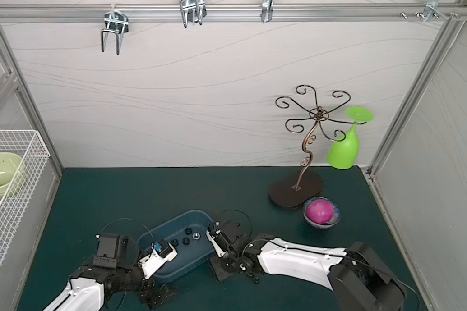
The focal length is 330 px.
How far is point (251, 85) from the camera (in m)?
0.991
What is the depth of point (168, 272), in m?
0.887
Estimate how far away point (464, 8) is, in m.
0.802
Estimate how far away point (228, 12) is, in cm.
79.5
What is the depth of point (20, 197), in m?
0.699
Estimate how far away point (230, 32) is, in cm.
87.5
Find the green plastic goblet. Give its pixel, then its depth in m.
(342, 155), 0.973 m
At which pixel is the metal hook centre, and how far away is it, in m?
(194, 12), 0.769 m
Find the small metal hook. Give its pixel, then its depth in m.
(266, 13), 0.793 m
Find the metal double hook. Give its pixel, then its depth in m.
(115, 21), 0.795 m
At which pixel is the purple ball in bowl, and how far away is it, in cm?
(319, 212), 102.3 cm
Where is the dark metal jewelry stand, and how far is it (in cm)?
(291, 194), 115.9 cm
